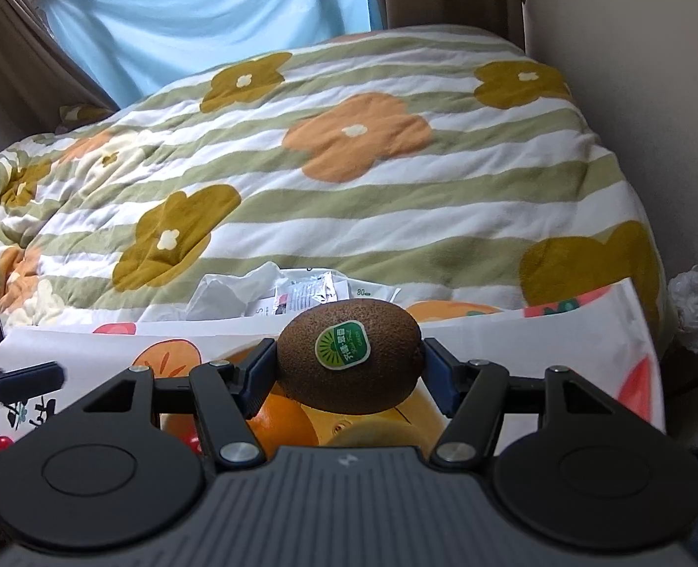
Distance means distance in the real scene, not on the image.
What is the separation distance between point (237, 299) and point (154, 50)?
1318 millimetres

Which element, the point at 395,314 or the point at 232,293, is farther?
the point at 232,293

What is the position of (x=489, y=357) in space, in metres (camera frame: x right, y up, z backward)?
(0.094, -0.051, -0.230)

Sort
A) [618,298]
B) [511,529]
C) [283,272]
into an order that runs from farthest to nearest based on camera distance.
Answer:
[283,272] → [618,298] → [511,529]

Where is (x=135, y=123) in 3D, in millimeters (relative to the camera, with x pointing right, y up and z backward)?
(-660, 482, -916)

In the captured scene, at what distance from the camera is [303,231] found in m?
0.560

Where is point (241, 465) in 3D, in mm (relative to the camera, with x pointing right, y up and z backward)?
(-19, -32, -57)

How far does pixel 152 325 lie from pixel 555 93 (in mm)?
803

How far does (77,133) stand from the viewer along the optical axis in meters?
1.019

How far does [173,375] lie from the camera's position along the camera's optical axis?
266 millimetres

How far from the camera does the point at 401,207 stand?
21.83 inches

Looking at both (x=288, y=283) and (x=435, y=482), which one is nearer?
(x=435, y=482)

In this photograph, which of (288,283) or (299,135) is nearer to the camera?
(288,283)

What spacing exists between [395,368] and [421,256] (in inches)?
15.12

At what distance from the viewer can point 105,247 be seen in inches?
26.93

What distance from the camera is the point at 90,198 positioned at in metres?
0.785

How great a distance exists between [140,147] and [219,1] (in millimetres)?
686

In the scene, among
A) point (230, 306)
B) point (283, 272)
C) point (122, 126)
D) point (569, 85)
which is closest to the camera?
point (230, 306)

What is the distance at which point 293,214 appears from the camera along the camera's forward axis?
58.4 cm

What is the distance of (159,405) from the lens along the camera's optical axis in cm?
8.2

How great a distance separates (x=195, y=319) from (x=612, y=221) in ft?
1.886

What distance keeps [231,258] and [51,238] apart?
26.74 inches

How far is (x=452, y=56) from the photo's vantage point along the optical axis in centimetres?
77.4
